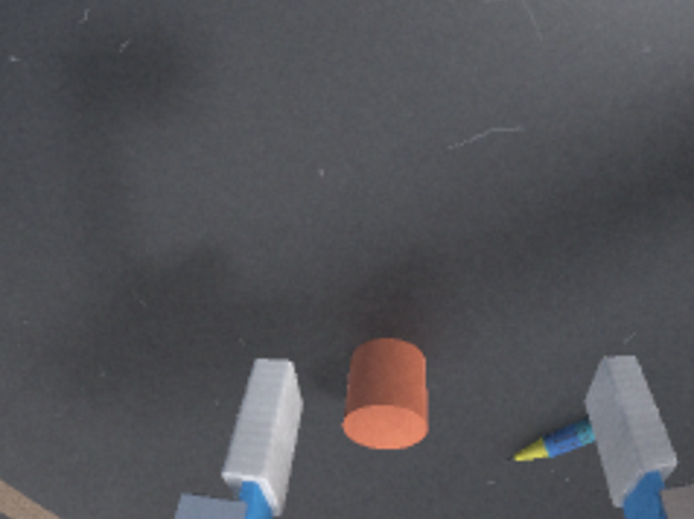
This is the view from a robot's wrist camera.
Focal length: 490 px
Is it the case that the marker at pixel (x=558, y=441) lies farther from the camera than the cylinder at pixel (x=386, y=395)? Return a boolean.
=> True
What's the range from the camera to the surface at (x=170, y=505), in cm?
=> 40.0 cm.
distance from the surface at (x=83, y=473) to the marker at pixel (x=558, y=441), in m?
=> 0.407 m.
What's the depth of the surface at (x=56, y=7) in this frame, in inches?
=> 5.7 in.
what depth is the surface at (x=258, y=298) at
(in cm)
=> 21.8 cm.
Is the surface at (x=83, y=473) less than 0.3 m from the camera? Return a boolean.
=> False
